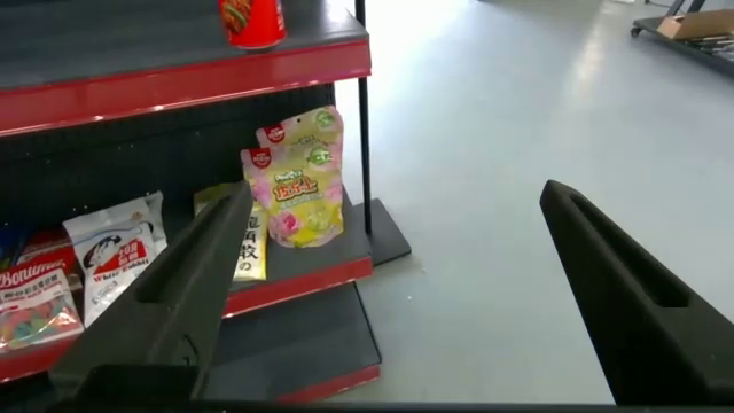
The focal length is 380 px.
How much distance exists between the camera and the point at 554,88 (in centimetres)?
210.4

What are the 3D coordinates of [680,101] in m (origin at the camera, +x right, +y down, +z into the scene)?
(1.718, -0.584, 2.069)

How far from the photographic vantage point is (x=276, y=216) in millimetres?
699

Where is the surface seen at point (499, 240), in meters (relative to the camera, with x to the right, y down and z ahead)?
(0.484, 0.119, 1.381)

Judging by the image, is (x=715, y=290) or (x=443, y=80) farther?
(x=443, y=80)

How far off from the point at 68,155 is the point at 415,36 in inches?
88.64

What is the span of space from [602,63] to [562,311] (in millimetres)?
1853

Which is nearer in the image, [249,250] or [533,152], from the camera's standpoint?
[249,250]

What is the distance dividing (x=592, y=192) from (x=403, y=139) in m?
0.832

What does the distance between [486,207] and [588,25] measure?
211.2cm

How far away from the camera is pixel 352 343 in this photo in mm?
1040

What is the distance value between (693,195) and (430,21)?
6.236 ft

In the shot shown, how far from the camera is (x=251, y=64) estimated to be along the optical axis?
401 mm

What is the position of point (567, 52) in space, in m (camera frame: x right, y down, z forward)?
(1.289, -1.003, 2.426)

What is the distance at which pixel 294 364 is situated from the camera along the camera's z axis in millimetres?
1003

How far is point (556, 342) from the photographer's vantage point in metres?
1.126

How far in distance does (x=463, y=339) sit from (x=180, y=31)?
1.035 meters

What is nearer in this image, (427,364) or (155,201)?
(155,201)

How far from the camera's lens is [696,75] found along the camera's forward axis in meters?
2.259

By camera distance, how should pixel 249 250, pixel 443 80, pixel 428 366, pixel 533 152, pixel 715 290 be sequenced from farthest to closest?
1. pixel 443 80
2. pixel 533 152
3. pixel 715 290
4. pixel 428 366
5. pixel 249 250

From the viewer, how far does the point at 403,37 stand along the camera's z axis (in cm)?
249.8

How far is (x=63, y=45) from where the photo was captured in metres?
0.431

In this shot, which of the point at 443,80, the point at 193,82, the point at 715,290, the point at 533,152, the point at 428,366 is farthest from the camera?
the point at 443,80
